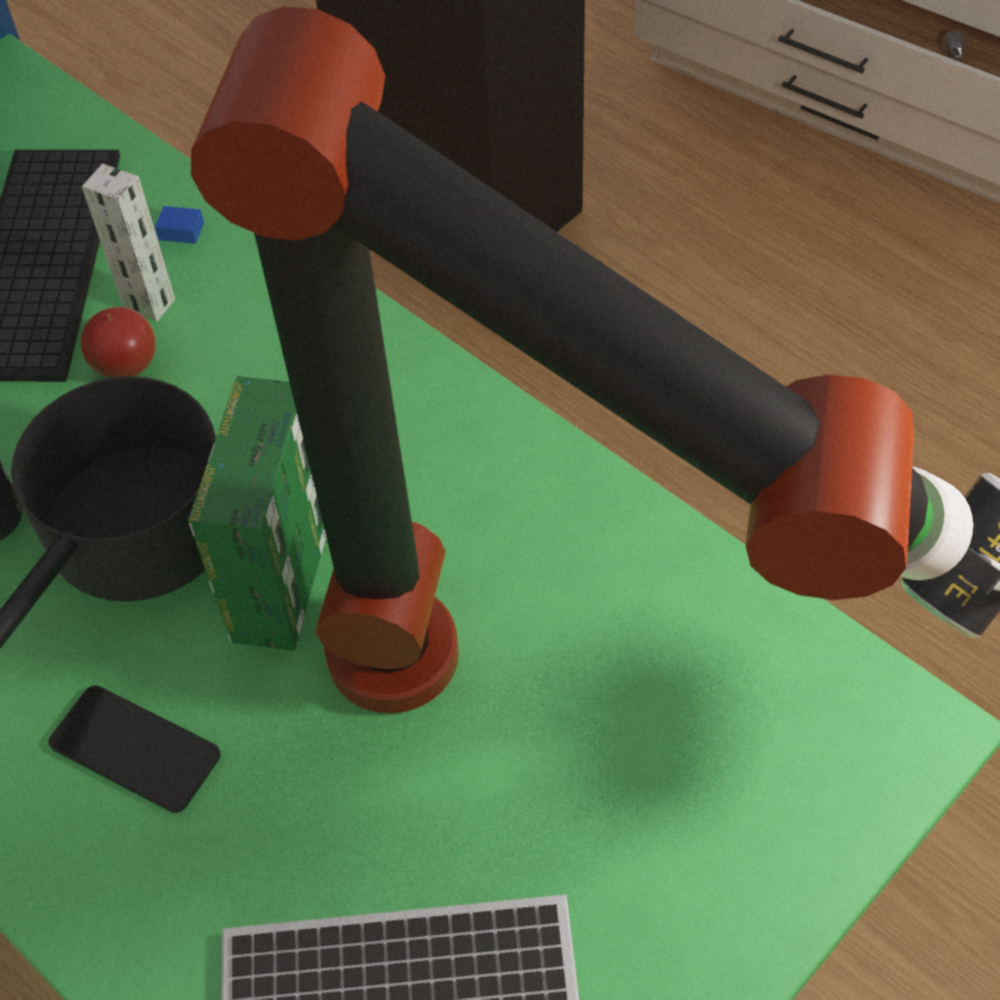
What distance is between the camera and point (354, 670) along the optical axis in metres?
1.505

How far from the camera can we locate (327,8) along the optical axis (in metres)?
2.830

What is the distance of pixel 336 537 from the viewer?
1328 mm

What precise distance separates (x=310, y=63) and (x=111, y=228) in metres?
0.798

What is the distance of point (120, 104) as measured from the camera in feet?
11.000

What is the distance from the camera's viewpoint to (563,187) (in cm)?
301.5

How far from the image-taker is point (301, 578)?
1.551m

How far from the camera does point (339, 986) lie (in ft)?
4.435

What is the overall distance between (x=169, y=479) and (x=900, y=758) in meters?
0.790

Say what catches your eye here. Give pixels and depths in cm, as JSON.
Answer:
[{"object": "box", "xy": [259, 517], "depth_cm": 138.9}, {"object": "pot", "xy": [111, 488], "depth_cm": 167.4}]

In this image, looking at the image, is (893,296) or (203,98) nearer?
(893,296)

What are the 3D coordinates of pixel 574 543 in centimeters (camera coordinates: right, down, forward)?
(7.6, 4.4, 162.0)

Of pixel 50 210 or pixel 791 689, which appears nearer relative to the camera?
pixel 791 689

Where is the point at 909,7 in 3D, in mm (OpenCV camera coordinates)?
(761, -915, 2966)

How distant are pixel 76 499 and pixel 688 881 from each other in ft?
2.434

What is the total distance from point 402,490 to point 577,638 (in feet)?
1.076

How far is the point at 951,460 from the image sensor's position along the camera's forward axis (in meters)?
2.756
